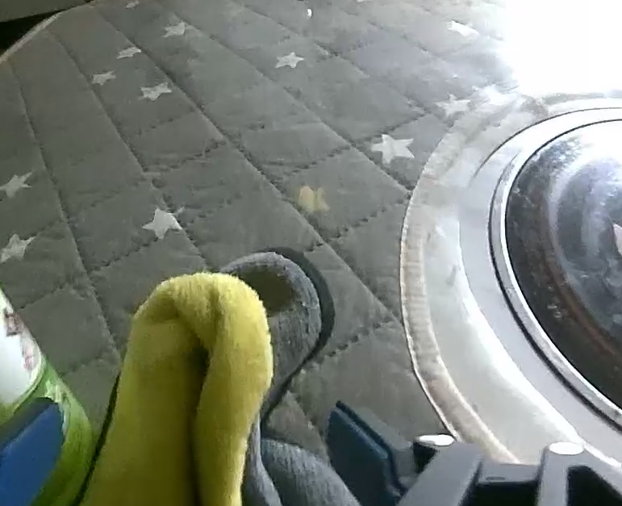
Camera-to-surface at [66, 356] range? 0.241 m
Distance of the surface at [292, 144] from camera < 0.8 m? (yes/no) Yes
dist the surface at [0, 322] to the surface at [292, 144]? 0.223 m
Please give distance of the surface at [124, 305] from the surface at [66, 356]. 0.036 m
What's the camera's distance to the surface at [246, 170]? 0.326 m
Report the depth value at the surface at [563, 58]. 0.392 m
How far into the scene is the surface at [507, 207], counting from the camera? 0.285 m
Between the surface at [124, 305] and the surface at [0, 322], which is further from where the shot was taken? The surface at [124, 305]
